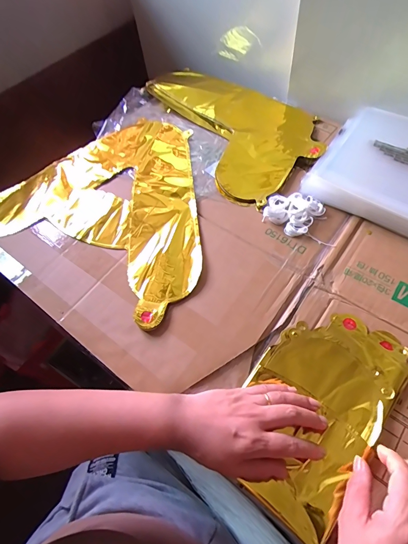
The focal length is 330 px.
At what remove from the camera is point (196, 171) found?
0.568m

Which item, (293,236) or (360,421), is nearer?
(360,421)

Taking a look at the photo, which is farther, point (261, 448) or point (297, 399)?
point (297, 399)

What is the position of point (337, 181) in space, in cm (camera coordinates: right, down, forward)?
(20.4, -13.8, 49.7)

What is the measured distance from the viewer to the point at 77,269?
0.478 m

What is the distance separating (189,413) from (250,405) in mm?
63

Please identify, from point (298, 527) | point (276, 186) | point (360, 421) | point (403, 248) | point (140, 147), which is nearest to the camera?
point (298, 527)

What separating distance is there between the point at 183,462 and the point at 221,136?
0.576 metres

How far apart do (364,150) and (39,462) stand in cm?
60.4

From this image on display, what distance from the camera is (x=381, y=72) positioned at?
22.60 inches

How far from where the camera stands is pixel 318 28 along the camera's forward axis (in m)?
0.545

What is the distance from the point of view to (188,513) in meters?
0.425

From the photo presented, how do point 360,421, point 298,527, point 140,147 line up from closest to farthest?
1. point 298,527
2. point 360,421
3. point 140,147

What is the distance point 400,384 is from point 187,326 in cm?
25.2

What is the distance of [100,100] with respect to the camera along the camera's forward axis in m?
0.906

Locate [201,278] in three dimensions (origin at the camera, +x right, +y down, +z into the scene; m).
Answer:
(-0.004, 0.009, 0.450)

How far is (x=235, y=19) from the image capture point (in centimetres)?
88.2

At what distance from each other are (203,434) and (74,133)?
0.915m

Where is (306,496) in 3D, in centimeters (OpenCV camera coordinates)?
(10.0, 22.0, 32.0)

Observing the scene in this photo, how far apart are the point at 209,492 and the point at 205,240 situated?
39.5cm

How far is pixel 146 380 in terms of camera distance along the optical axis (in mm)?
395

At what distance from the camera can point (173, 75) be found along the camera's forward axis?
31.04 inches

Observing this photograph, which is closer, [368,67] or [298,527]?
[298,527]
